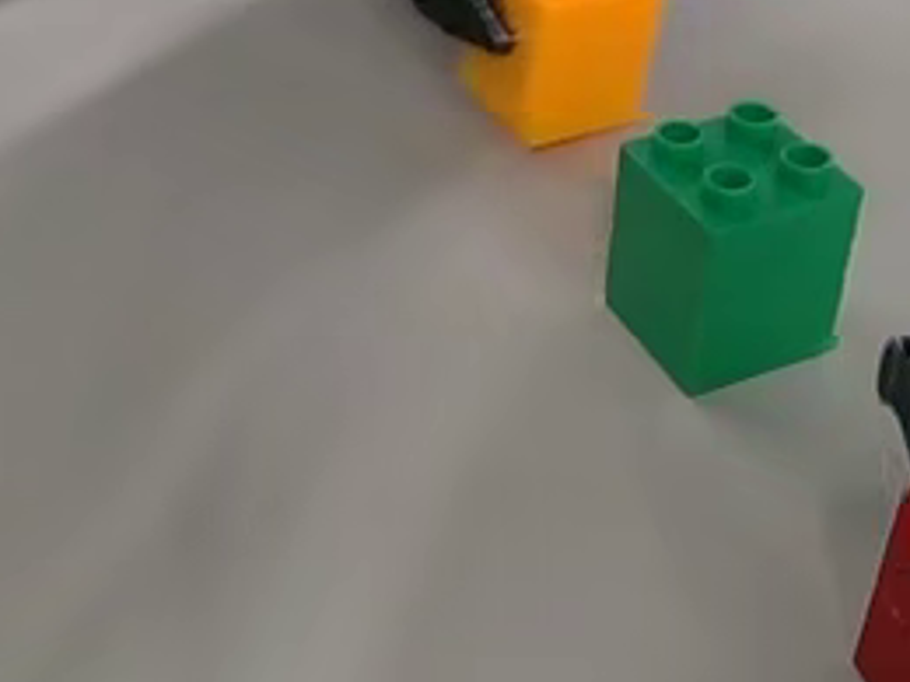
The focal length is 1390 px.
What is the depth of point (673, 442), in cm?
25.8
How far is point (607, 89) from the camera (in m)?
0.327
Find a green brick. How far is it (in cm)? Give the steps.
Pixel: (736, 211)
Endpoints: (718, 385), (749, 104)
Size in the image = √((749 - 718)² + (385 - 104)²) = 283 px
Physical size ≈ 5.3 cm
Depth = focal length × physical size / size in the image = 1390 × 5.3 / 283 = 26.0 cm
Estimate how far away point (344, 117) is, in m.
0.350
